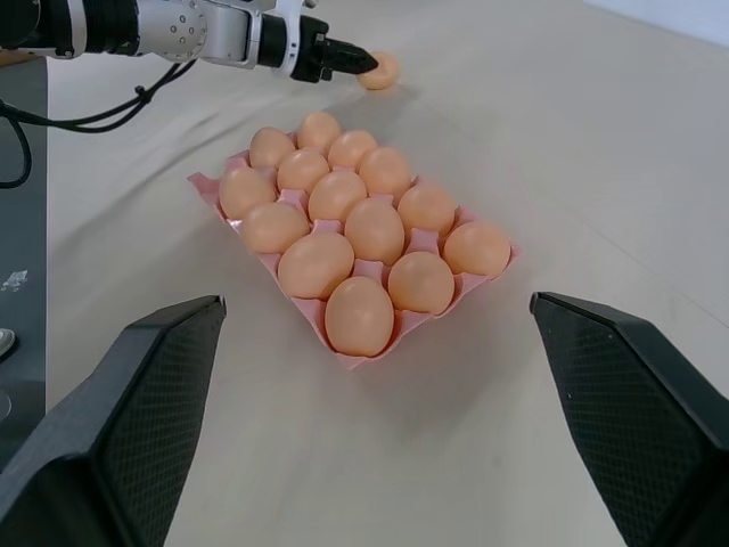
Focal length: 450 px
### What's the minimum gripper opening that fits around the front-row egg @ column 422, row 285?
a) 7.0 cm
b) 2.1 cm
c) 1.2 cm
d) 3.8 cm
d)

